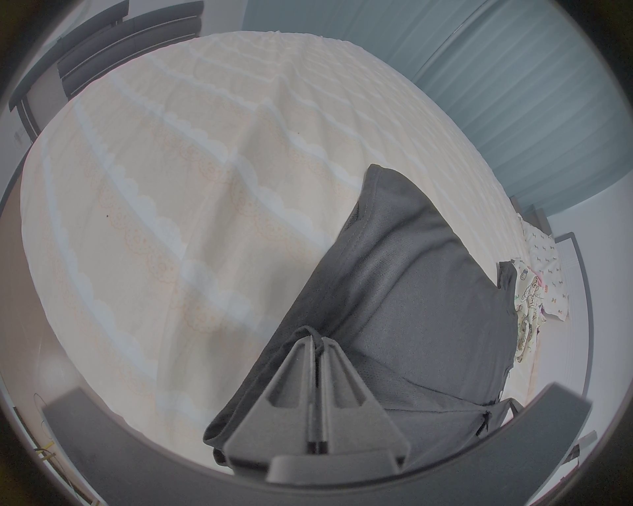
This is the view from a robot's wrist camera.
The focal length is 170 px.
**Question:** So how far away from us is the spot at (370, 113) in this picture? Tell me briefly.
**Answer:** It's about 23.6 centimeters away.

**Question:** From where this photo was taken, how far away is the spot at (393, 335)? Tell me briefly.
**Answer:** 13.2 centimeters.

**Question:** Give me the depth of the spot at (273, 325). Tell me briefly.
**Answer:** 10.8 centimeters from the camera.

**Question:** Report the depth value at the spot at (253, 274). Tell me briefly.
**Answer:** Looks like 11.2 centimeters.

